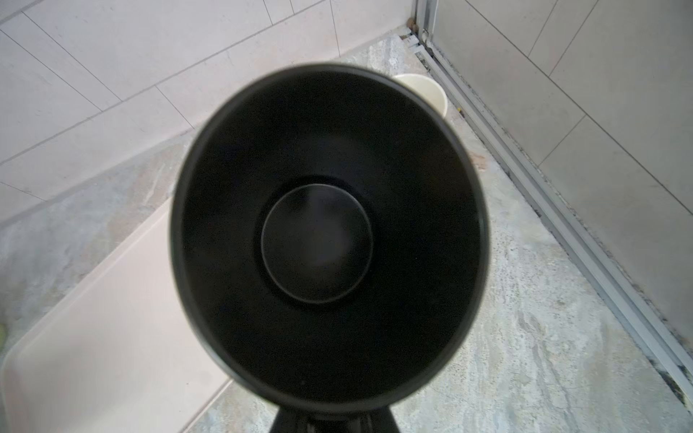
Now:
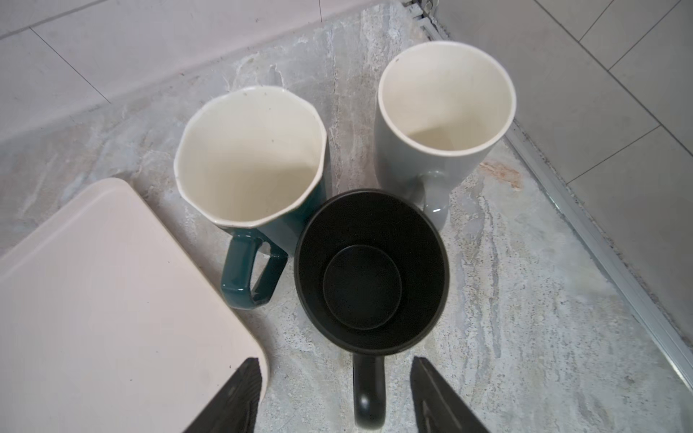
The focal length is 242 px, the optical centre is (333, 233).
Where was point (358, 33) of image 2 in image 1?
[366, 63]
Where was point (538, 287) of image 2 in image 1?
[494, 239]
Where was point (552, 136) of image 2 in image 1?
[522, 129]
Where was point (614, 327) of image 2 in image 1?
[552, 266]
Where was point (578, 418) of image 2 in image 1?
[518, 328]
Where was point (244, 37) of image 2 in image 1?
hidden
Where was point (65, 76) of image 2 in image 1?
[170, 112]
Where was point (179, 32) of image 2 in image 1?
[241, 76]
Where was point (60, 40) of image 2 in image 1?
[170, 90]
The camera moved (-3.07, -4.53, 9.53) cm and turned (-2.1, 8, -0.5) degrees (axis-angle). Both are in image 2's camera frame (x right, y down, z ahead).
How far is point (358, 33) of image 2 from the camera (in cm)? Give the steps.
In image 1: (366, 63)
Lens distortion: small, but non-square pixels can throw off triangulation
Depth by eye ≈ 31.0 cm
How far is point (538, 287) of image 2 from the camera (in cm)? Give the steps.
In image 1: (494, 239)
Lens distortion: small
Corrected for the turn = (494, 239) rotated by (2.1, -8, 0.5) degrees = (449, 231)
Parallax in x = 449 − 538 = -89 px
Pixels from centre = 449 − 333 = 116 px
Depth = (focal length × move right − pixels from centre × move ahead) / parallax = (242 × (-3.07) − 116 × 9.53) / (-89) = (-742.94 − 1105.48) / (-89) = -1848.42 / (-89) = 20.8 cm
